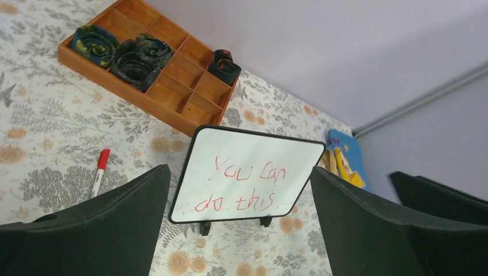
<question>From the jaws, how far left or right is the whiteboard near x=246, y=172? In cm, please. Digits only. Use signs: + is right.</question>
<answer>0.4</answer>
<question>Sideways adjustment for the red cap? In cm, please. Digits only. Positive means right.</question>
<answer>-25.8</answer>
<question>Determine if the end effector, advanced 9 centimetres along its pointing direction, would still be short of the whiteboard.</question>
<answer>Yes.</answer>
